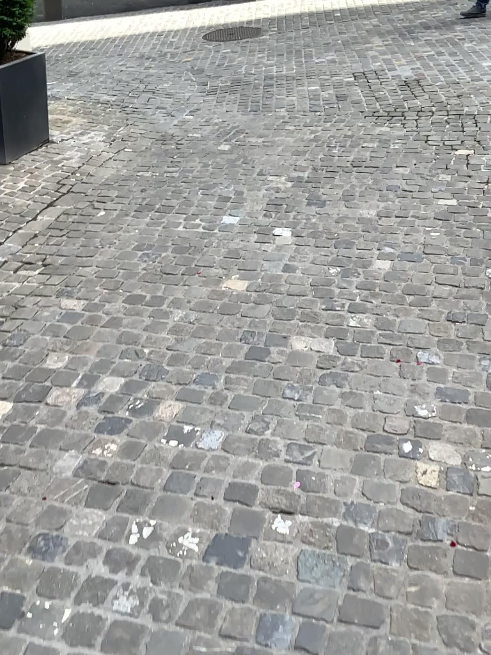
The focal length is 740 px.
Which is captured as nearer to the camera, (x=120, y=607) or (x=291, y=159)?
(x=120, y=607)

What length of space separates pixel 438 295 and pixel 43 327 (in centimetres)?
163

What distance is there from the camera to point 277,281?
3.29m

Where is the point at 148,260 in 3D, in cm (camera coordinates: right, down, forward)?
(-46, -32, 354)

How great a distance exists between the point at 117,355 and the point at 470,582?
4.95ft

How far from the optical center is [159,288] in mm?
3275

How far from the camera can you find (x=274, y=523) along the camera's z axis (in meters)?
2.02

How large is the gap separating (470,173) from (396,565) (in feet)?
10.1

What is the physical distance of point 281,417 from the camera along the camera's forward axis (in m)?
2.43

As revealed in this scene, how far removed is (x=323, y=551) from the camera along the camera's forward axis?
1931 millimetres

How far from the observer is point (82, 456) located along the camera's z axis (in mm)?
2295

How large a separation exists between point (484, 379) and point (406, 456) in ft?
1.67

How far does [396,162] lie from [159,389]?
271 cm

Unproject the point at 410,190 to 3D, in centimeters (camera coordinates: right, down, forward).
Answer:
(94, -78, 419)

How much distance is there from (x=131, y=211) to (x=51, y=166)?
1.00m

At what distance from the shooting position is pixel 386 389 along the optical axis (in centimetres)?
254

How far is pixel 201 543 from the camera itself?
197 cm

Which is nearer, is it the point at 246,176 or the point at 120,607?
the point at 120,607

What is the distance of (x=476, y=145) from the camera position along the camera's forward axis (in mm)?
4854

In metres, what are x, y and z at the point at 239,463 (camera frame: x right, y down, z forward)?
(-0.02, 0.41, 2.25)
